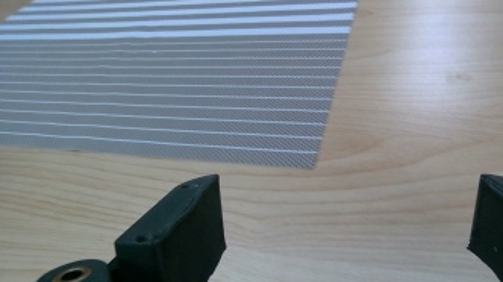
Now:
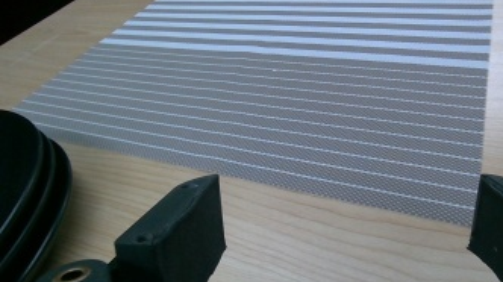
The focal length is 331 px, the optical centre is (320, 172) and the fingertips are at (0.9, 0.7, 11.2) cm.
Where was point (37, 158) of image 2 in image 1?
out of view
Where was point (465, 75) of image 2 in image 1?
[330, 39]
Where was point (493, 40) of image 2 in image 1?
[357, 7]
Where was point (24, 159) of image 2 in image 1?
out of view
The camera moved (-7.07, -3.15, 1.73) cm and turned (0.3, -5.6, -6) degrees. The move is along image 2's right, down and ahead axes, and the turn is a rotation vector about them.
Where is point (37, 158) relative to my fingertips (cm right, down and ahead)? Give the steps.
In image 1: out of view, so can't triangulate
Depth by eye ≈ 20.3 cm
Right of the camera ≈ -17.6 cm
Down from the camera ≈ -0.9 cm
From the fingertips = (right, down, depth) − fingertips = (-17.6, -0.9, 20.3) − (0.9, 0.7, 11.2) = (-18.5, -1.6, 9.1) cm
Between the fingers? no
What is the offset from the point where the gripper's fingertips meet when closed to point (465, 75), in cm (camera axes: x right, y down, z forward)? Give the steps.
In image 1: (330, 39)
Lens distortion: small
With the camera's turn undone = (330, 39) rotated by (-0.3, 5.6, 6) degrees = (376, 43)
Disparity in x = 376 − 465 = -89 px
Pixels from centre = 376 − 320 = 56 px
Depth = (focal length × move right − pixels from centre × move ahead) ÷ disparity = (331 × (-7.07) − 56 × 1.73) ÷ (-89) = (-2340.17 − 96.88) ÷ (-89) = -2437.05 ÷ (-89) = 27.4 cm
Right of the camera = (x − centre x) × depth ÷ focal length = (465 − 320) × 27.4 ÷ 331 = 12.0 cm
Down from the camera = (y − centre y) × depth ÷ focal length = (75 − 172) × 27.4 ÷ 331 = -8.0 cm
From the fingertips = (right, down, depth) − fingertips = (12.0, -8.0, 27.4) − (0.9, 0.7, 11.2) = (11.1, -8.7, 16.2) cm
Between the fingers? no
